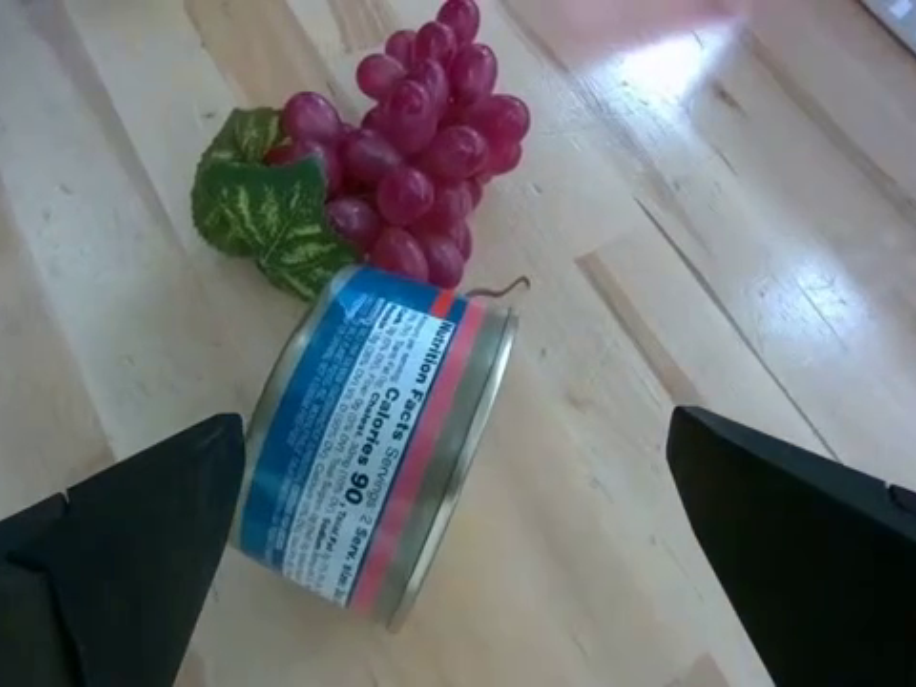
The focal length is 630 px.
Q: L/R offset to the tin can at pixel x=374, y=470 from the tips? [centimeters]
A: 1.8 cm to the left
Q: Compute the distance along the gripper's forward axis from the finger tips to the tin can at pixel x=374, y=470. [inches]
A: 0.3 in
